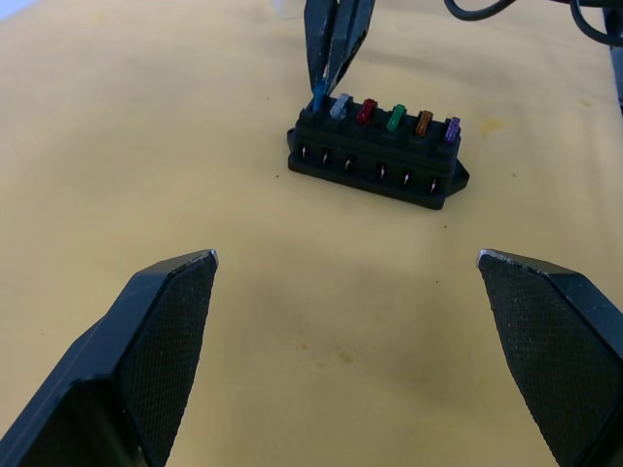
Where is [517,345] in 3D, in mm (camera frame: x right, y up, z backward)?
(45, -25, -85)

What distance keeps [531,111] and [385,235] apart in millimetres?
163

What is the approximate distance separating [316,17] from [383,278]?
0.15 metres

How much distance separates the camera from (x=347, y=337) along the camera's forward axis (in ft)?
0.54

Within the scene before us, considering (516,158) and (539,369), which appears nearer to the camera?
(539,369)

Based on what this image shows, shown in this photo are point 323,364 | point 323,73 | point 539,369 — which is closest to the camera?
point 539,369

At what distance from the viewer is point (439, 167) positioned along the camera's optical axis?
20.7cm

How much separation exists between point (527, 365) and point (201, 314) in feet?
0.24

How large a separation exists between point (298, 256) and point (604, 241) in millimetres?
167

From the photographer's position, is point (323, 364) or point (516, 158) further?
point (516, 158)

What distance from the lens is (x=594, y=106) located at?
283 millimetres

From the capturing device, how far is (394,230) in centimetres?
21.1

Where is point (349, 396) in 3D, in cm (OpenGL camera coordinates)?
(1.4, -6.3, -14.7)

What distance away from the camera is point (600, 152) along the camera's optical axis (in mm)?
254

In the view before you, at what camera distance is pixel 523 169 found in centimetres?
24.0

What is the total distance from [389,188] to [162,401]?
0.18 metres

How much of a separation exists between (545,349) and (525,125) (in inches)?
9.33

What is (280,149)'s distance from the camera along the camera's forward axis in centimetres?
24.7

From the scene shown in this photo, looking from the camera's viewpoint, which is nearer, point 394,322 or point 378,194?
point 394,322

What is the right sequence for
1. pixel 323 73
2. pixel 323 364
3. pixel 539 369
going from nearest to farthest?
1. pixel 539 369
2. pixel 323 364
3. pixel 323 73

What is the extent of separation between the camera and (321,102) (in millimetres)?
220

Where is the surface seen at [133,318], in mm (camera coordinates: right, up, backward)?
(-30, -14, -64)

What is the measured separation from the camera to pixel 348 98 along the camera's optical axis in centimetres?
21.8
